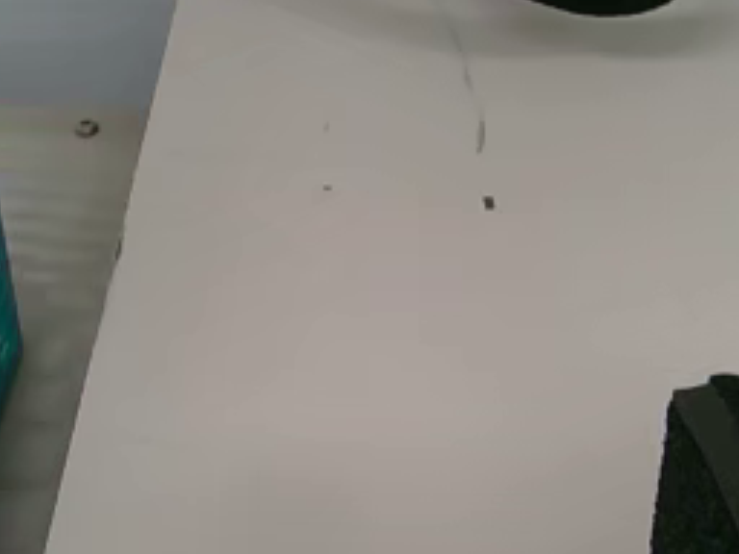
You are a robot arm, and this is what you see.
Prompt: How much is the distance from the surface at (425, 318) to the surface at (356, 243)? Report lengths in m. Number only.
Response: 0.041

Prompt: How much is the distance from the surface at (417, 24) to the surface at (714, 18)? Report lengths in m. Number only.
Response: 0.125

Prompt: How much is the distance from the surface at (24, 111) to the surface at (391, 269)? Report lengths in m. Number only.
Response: 0.357

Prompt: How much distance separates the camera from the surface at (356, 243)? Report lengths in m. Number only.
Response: 0.390

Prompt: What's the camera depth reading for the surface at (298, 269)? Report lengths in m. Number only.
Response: 0.382

